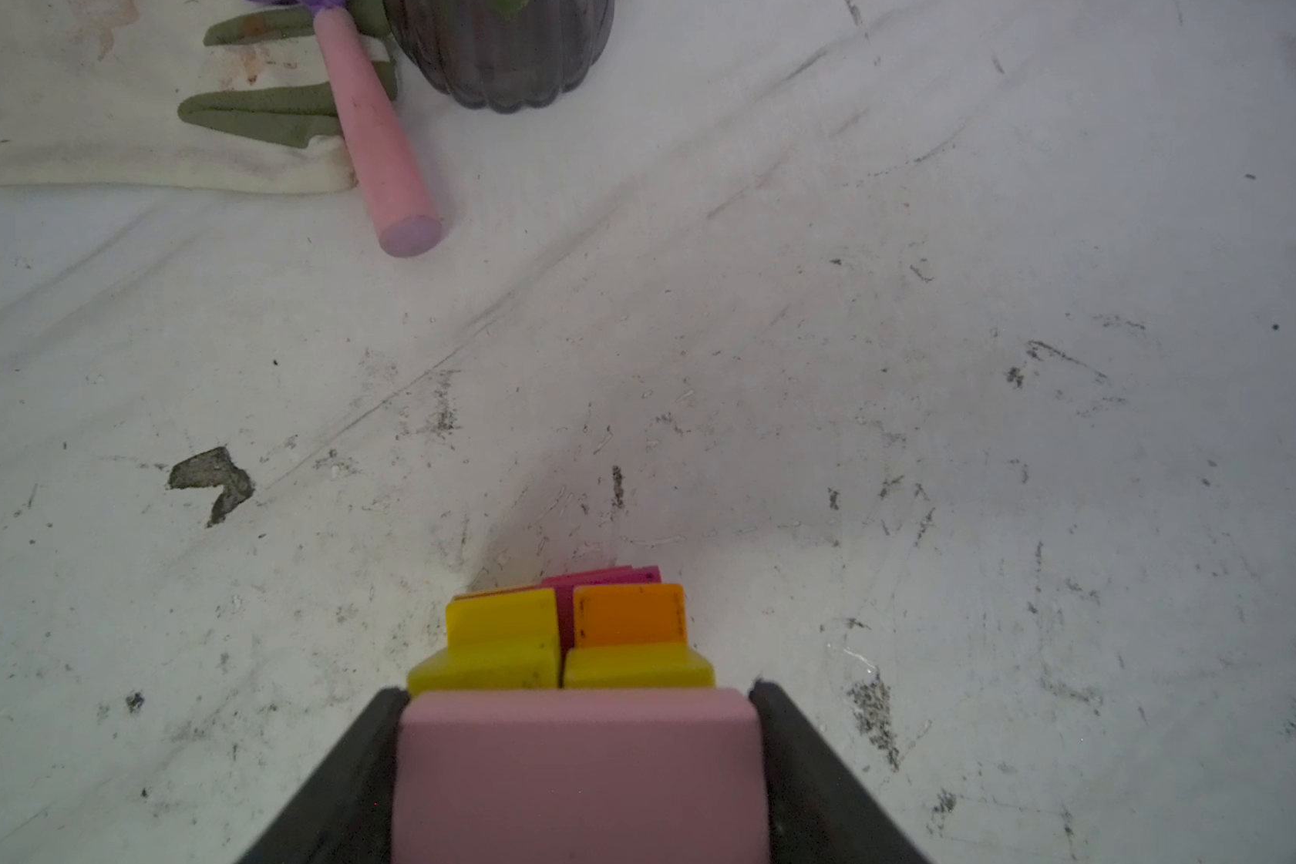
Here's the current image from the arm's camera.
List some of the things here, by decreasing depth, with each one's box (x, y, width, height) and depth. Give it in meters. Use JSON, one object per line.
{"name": "orange block", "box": [573, 583, 114, 64], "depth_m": 0.134}
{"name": "yellow block", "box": [446, 589, 113, 60], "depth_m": 0.134}
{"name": "yellow block", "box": [563, 642, 152, 47], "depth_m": 0.109}
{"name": "yellow block", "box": [407, 634, 154, 62], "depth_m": 0.109}

